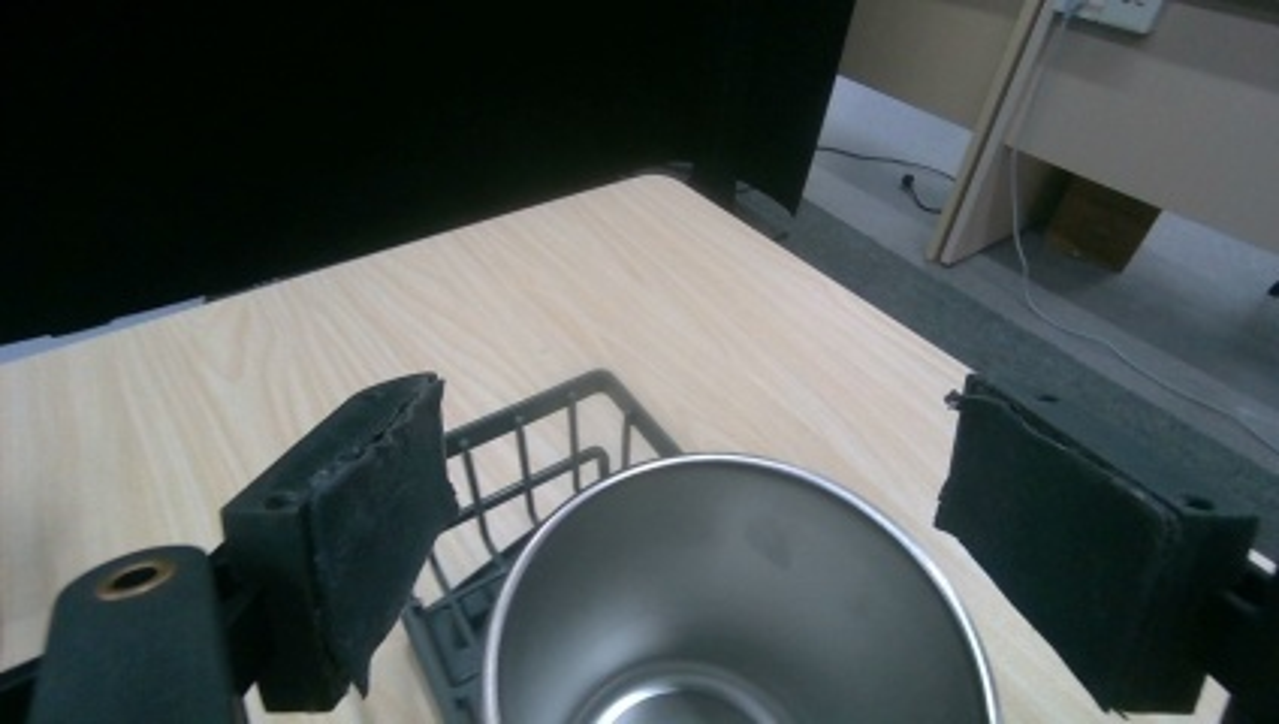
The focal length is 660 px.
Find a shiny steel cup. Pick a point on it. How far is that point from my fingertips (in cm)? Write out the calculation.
Where the fingertips would meet: at (689, 412), depth ≈ 11.2 cm
Shiny steel cup: at (740, 604), depth ≈ 16.1 cm
Ahead = object depth − fingertip depth = 16.1 − 11.2 = 4.9 cm
Right of the fingertips ≈ 1.7 cm
Down from the fingertips ≈ 5.1 cm
Distance = √(ahead² + right² + down²) = √(4.9² + 1.7² + 5.1²) = 7.3 cm
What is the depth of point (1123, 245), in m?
1.683
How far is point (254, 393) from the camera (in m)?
0.353
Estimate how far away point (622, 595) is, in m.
0.154
